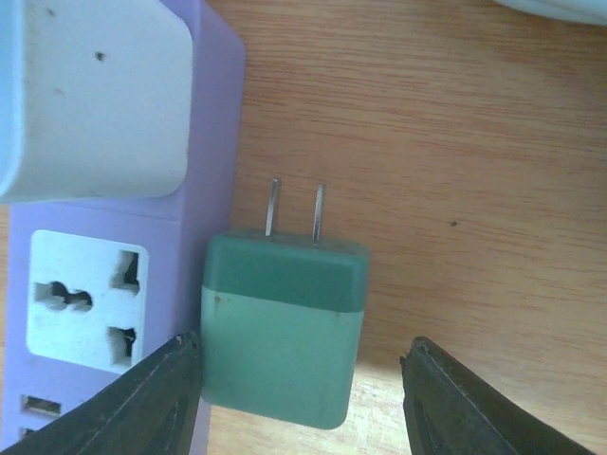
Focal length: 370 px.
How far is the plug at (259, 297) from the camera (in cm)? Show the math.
Physical size ≈ 3.9 cm
Edges: (202, 289), (363, 313)
Size in pixels = √((363 - 202)² + (313 - 289)²) = 163 px
Distance = focal length × physical size / size in pixels = 370 × 3.9 / 163 = 8.9 cm
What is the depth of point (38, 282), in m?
0.095
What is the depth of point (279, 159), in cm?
11.3
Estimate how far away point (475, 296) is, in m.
0.105
